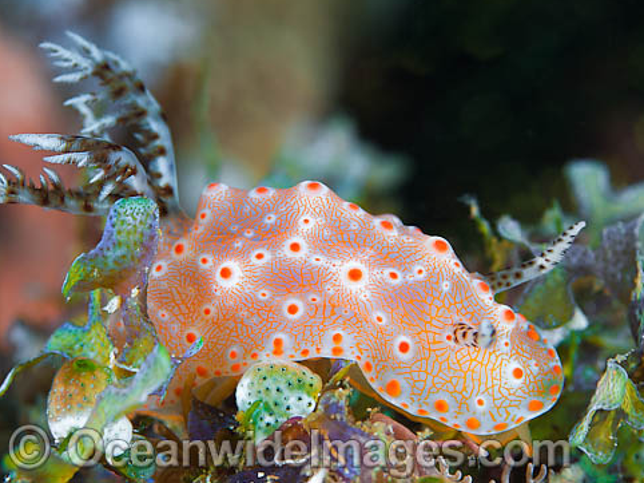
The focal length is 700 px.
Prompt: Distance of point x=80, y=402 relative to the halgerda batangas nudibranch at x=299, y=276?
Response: 14 mm

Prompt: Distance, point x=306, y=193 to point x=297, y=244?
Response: 3 mm

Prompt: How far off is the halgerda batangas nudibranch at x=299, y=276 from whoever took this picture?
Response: 39 mm

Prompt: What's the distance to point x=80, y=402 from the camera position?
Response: 37 mm

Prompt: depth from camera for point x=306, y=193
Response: 42 mm

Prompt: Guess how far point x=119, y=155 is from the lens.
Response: 43 mm

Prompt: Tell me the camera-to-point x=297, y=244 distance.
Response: 40 mm

